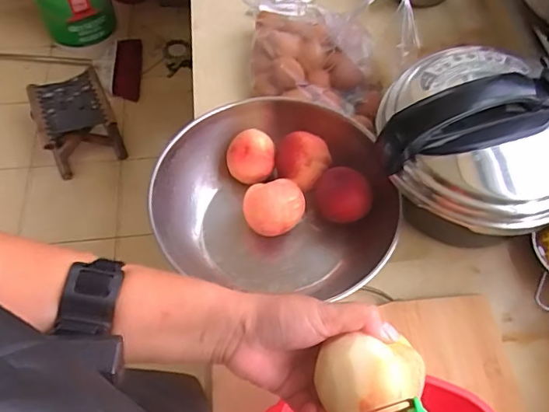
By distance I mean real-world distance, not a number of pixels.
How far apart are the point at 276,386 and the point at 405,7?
0.49 m

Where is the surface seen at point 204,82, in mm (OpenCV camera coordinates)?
(-123, -215, 877)

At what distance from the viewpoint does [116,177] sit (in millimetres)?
1692

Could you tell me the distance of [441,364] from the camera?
574mm

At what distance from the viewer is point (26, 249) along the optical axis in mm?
346

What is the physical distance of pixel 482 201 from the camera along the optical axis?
54.0 cm

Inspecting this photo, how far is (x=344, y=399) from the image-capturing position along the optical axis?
0.33 metres

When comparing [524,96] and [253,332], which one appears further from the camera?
[524,96]

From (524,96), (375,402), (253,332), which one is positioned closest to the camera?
(375,402)

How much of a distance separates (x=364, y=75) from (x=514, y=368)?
1.414ft

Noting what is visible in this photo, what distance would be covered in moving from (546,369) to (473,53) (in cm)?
38.4

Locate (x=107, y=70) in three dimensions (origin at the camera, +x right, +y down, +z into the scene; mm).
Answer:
(-619, -504, 1862)

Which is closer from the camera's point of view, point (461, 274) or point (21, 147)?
point (461, 274)

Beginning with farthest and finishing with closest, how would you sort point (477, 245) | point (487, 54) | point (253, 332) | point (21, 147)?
1. point (21, 147)
2. point (477, 245)
3. point (487, 54)
4. point (253, 332)

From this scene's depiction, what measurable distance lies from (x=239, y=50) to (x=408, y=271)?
48.3cm

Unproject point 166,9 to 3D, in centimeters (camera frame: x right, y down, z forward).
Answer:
(-43.9, -79.4, 203.0)

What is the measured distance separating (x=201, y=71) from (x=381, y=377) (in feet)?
2.24

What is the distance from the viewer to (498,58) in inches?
23.58

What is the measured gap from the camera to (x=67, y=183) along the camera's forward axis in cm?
168.2

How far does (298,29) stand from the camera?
0.74 meters

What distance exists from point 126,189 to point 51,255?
1.38 m

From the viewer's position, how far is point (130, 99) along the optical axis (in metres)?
1.88
